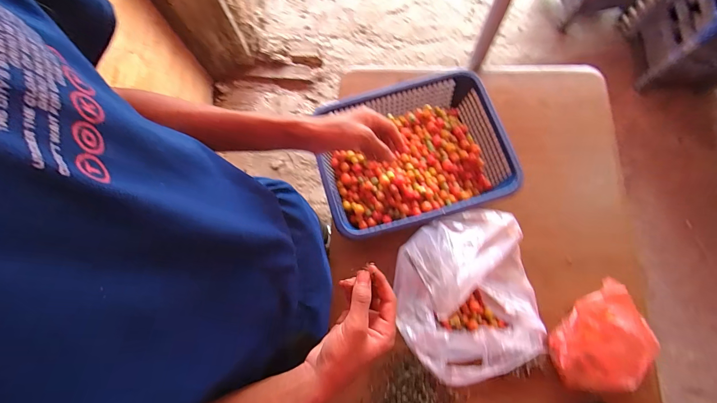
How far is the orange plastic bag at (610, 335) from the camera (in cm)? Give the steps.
Opposite edges: (576, 300), (632, 391)
True size ≈ 17.4 cm
Size in the image = √((632 - 576)² + (391 - 300)²) = 107 px
Focal length ≈ 330 px
Distance = focal length · true size / size in the image = 330 · 17.4 / 107 = 53.7 cm
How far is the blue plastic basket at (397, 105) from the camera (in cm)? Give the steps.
Opposite edges: (320, 178), (504, 127)
True size ≈ 38.1 cm
Size in the image = √((504 - 320)² + (178 - 127)²) = 191 px
Distance = focal length · true size / size in the image = 330 · 38.1 / 191 = 65.8 cm
